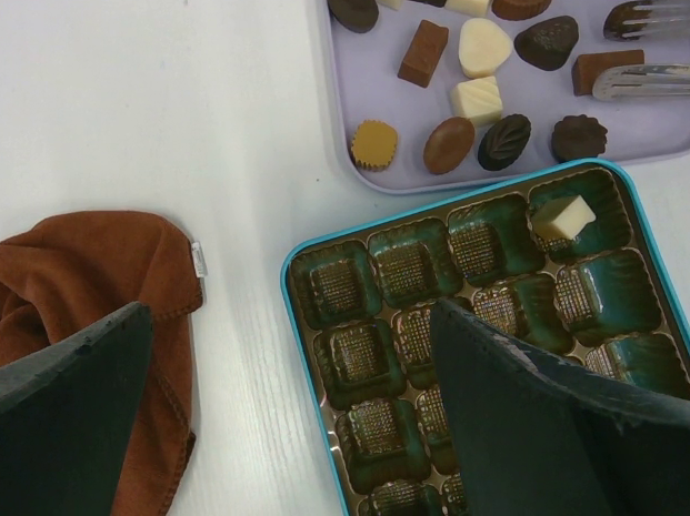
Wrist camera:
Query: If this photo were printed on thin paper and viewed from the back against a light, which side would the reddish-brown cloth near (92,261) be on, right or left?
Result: right
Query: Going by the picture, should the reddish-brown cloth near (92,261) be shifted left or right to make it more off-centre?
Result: left
